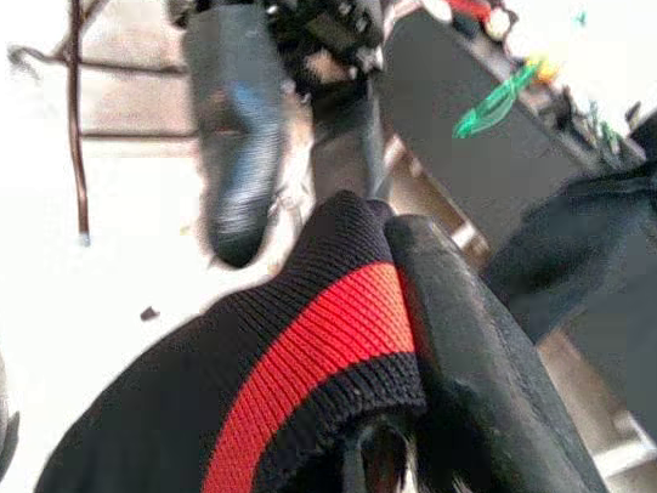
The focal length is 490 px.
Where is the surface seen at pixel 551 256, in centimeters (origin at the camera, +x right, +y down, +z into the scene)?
(24.7, 1.1, 54.3)

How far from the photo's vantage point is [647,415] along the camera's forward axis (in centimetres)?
105.3

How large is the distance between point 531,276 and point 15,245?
85.3 centimetres

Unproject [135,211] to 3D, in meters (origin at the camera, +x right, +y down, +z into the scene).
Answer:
(-0.410, -0.075, 1.026)

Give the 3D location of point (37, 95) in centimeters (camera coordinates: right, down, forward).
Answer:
(-66.5, -34.5, 109.3)

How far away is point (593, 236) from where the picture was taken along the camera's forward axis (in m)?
0.517

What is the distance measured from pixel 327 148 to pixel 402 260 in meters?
0.109

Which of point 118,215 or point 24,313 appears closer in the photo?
point 24,313

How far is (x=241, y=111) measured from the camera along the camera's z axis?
112 mm

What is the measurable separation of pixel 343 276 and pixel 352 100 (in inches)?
4.82

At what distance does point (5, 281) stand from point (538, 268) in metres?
0.838

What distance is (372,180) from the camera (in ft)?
0.552

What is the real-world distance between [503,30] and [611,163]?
54.7cm

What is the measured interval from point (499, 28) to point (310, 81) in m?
1.500

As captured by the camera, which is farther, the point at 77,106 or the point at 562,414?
the point at 77,106

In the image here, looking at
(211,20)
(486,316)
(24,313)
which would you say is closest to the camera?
(486,316)

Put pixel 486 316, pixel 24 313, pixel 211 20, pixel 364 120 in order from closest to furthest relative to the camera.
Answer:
pixel 486 316 < pixel 211 20 < pixel 364 120 < pixel 24 313

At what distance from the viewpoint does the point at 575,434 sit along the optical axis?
0.067 meters

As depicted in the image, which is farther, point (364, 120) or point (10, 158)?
point (10, 158)

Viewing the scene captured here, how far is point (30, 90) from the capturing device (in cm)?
109.5

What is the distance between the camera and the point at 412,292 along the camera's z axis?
0.213 feet

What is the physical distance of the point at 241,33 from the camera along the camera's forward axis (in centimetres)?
11.9

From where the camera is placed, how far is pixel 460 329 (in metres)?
0.061
